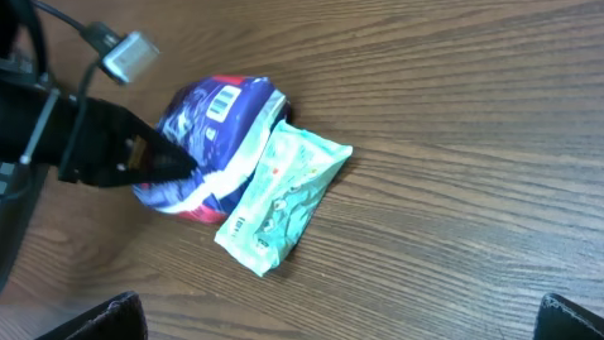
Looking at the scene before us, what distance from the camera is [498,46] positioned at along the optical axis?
0.990ft

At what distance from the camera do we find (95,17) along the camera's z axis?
27.98 inches

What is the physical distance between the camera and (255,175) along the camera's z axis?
0.347 meters

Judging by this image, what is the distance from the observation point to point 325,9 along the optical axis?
0.417 meters

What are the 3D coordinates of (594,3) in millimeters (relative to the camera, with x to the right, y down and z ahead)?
(208, -119, 271)

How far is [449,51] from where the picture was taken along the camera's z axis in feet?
1.062

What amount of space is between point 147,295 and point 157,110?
0.727ft

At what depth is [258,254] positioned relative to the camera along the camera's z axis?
0.327 metres

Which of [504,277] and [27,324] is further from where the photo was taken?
[27,324]

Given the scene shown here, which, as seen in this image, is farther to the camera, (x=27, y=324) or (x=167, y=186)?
(x=27, y=324)

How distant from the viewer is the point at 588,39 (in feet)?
0.873

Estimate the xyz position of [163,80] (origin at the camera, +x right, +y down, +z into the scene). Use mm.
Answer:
(-174, -114, 535)

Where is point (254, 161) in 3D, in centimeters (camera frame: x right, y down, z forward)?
(-3.9, -0.7, 34.8)

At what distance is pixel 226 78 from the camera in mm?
378

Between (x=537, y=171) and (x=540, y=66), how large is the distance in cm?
7.9

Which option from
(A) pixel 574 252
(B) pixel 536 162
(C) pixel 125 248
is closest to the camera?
(A) pixel 574 252

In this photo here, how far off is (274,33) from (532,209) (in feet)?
1.035

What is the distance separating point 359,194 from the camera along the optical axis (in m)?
0.329

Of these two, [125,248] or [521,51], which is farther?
[125,248]

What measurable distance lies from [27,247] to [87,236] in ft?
0.447

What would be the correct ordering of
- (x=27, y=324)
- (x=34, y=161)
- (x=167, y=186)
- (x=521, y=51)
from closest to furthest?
(x=521, y=51)
(x=34, y=161)
(x=167, y=186)
(x=27, y=324)

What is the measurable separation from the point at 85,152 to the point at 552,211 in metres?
0.325

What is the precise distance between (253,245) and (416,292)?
130mm
